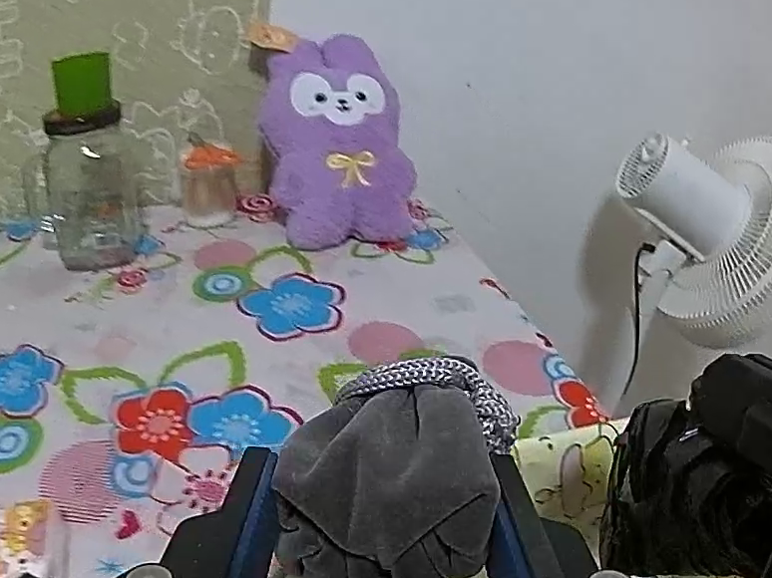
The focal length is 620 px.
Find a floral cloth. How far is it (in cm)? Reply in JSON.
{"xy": [115, 395], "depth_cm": 36.9}
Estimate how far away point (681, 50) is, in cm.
70.7
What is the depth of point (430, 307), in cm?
47.5
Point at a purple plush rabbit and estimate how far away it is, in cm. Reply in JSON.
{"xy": [330, 112], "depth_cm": 53.5}
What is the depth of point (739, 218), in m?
0.629
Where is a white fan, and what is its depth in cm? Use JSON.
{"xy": [746, 219], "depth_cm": 62.7}
